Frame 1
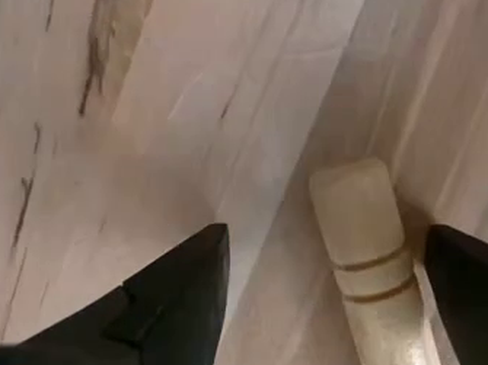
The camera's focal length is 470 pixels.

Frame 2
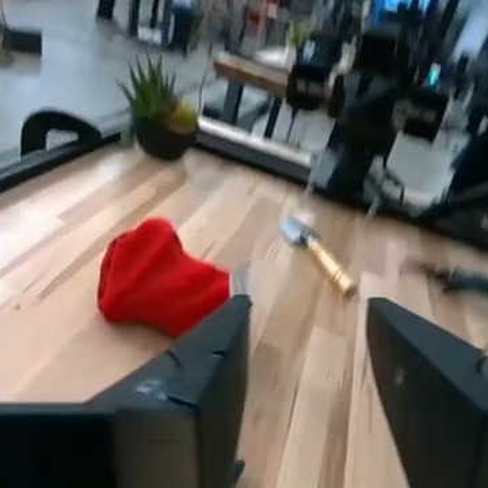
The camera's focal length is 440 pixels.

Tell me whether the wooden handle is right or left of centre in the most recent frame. right
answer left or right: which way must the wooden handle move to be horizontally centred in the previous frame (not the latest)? left
